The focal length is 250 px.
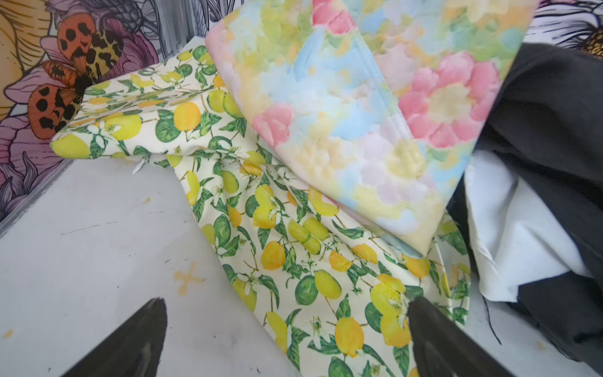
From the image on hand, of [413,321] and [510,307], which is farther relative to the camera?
[510,307]

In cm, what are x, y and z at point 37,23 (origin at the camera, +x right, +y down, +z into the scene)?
(-24.9, -14.5, 21.1)

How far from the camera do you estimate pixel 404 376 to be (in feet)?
0.58

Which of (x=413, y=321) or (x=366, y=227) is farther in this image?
(x=366, y=227)

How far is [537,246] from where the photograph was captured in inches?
6.50

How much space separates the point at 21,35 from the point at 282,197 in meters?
0.27

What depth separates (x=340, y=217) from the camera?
0.19 metres

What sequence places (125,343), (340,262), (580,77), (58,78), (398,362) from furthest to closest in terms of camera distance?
(58,78)
(340,262)
(398,362)
(580,77)
(125,343)

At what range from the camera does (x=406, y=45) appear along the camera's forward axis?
130 mm

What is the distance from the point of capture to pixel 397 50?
0.432ft

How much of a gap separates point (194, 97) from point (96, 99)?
0.14 m

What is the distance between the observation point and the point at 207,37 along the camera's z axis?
180 mm

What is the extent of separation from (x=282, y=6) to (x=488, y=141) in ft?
0.52

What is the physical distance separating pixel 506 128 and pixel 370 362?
165mm

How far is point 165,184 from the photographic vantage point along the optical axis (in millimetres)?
236

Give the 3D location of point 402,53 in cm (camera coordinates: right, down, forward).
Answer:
(5.4, -6.8, 13.1)

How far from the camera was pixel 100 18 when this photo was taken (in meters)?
0.27

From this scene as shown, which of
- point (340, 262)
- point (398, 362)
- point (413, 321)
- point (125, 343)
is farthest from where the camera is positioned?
point (340, 262)

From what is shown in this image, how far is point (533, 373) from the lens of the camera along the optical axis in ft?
0.70

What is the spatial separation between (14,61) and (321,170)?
292mm

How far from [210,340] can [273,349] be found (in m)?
0.05

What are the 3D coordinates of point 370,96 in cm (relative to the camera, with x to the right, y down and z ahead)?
(3.8, -4.9, 14.0)
